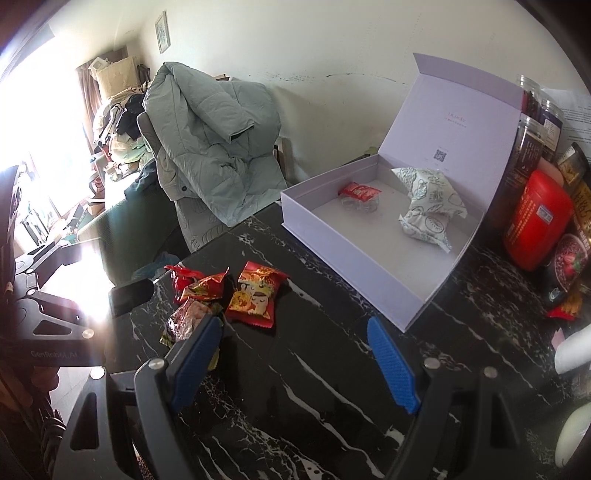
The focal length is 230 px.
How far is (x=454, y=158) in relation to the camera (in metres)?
0.28

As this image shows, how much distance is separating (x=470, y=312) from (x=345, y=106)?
64.8 cm

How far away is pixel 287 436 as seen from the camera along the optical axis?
0.15 meters

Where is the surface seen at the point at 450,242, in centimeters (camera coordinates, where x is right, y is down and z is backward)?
(24.1, -2.1, -28.8)

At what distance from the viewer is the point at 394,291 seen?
0.652ft

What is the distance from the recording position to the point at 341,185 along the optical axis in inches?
14.24

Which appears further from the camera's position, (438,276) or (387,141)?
(387,141)

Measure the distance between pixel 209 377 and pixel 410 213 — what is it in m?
0.32

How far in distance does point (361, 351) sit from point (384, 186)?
312 millimetres

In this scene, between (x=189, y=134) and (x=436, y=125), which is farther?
(x=189, y=134)

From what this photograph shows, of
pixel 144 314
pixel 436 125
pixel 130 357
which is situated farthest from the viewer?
pixel 436 125

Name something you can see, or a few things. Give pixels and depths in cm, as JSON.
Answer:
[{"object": "box", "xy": [347, 251], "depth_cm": 23.4}, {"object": "cartoon packet", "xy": [256, 295], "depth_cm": 23.3}]

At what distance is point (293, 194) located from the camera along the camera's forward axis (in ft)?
1.02

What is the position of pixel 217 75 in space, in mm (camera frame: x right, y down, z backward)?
(-412, -980, -889)

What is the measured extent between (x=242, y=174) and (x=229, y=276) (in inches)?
23.89

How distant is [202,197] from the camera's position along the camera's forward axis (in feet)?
2.15

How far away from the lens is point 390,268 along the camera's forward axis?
26.8 cm

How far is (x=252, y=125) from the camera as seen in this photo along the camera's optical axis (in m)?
0.68
